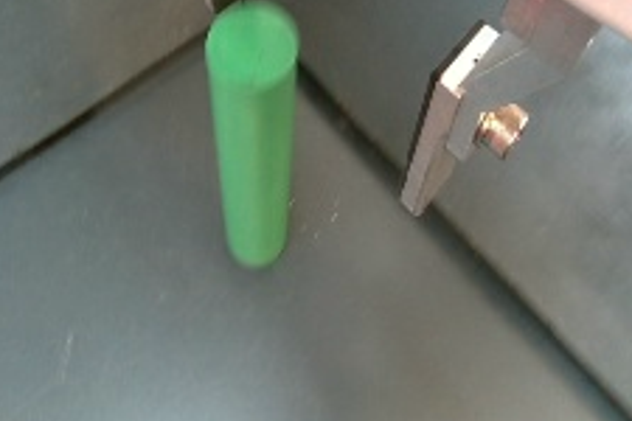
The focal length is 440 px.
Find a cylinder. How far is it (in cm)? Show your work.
Position in the image: (251, 49)
Edge pixels: (214, 133), (293, 133)
Size in the image = 293 − 214 = 79 px
Physical size ≈ 3.0 cm
Depth = focal length × physical size ÷ size in the image = 440 × 3.0 ÷ 79 = 16.7 cm
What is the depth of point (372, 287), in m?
0.225
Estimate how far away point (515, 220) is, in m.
0.215
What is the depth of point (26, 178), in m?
0.246
